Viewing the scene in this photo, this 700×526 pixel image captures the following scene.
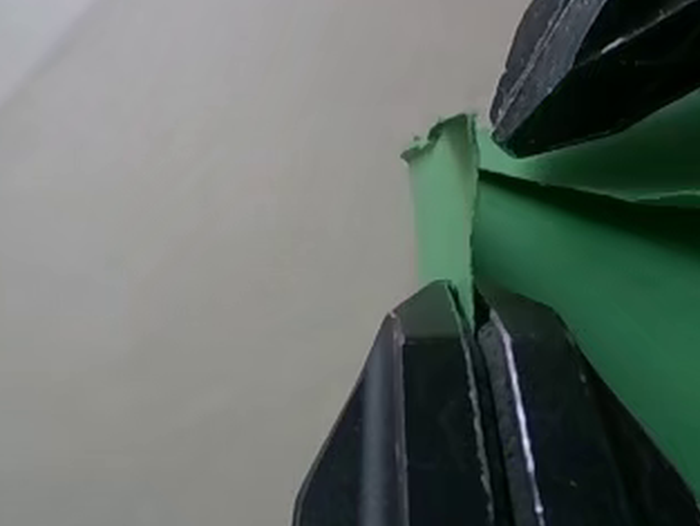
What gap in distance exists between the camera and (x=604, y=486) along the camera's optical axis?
0.207 ft

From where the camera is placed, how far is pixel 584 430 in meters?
0.067

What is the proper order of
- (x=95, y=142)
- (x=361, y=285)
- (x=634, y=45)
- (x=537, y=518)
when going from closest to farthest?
(x=537, y=518) < (x=634, y=45) < (x=361, y=285) < (x=95, y=142)

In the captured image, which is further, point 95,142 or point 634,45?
point 95,142

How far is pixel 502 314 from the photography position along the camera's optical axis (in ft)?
0.265

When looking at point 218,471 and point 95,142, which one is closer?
point 218,471

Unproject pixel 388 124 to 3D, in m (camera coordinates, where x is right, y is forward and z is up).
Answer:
(0.007, 0.165, 0.026)

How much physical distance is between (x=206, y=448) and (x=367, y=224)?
4.5 centimetres

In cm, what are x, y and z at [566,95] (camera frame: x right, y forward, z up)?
(3.2, 12.6, 2.4)

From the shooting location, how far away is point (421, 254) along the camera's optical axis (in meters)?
0.142

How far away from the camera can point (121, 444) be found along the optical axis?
141 mm

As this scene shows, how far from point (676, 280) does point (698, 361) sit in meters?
0.013

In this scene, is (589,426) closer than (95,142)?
Yes

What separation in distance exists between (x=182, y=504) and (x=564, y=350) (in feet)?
0.251

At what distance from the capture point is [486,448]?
0.219 feet

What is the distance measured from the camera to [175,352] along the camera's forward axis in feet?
0.489

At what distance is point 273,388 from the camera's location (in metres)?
0.139

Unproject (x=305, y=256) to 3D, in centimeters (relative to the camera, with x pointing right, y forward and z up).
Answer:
(-0.8, 15.2, 0.1)

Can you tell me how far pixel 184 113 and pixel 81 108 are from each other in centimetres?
2.7

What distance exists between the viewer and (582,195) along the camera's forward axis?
13.8 cm

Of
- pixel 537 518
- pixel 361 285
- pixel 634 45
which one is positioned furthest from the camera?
pixel 361 285
